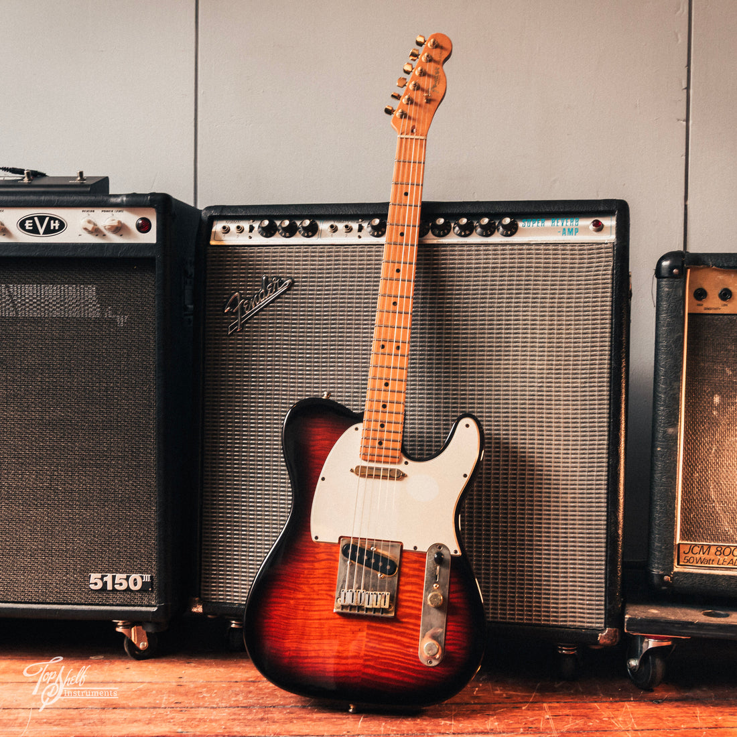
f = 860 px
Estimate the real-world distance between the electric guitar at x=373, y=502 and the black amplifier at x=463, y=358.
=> About 0.8ft
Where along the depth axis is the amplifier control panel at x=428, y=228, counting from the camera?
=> About 4.2ft
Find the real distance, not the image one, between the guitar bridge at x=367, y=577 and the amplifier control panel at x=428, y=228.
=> About 1.7ft
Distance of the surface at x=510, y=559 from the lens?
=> About 4.1ft
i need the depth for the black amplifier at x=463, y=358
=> About 4.2ft
